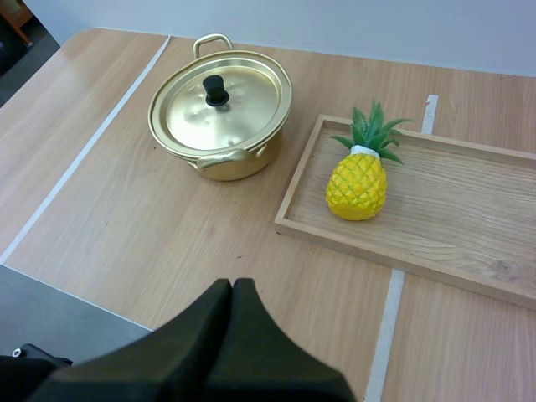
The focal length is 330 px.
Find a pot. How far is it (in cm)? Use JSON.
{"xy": [219, 113], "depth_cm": 36.1}
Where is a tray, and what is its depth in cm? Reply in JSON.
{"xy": [469, 227], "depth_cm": 32.8}
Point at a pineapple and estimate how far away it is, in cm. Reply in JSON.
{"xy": [358, 183], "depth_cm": 30.4}
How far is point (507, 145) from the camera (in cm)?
37.8
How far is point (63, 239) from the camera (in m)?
0.402
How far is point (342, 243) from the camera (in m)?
0.326
